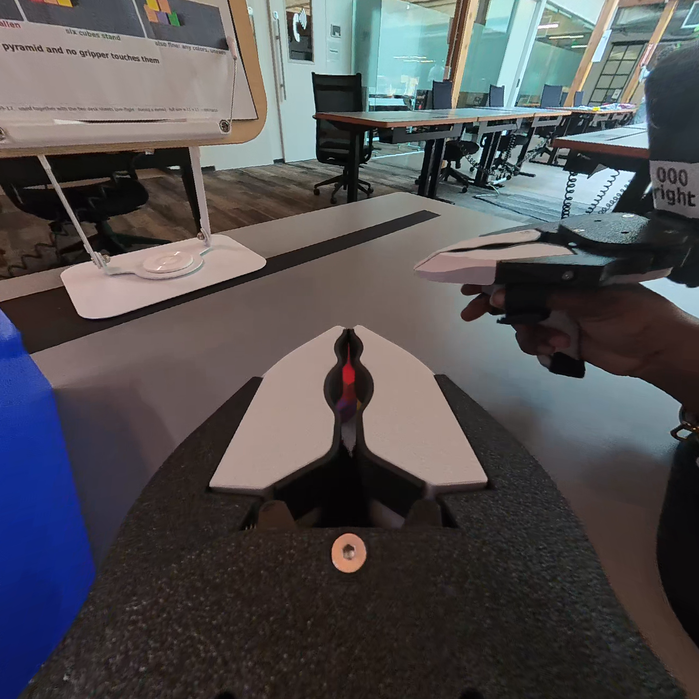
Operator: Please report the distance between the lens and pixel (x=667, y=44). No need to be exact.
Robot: 185in
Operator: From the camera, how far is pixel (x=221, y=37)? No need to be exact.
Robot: 13in
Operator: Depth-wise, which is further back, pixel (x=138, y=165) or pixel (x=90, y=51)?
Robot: pixel (x=138, y=165)
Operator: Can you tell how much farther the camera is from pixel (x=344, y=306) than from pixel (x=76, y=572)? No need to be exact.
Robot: 9in
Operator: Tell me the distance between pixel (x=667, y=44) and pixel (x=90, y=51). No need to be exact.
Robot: 328in
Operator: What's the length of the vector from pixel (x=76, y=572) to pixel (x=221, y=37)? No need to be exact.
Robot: 19in
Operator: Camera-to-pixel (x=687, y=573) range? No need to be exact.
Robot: 6in
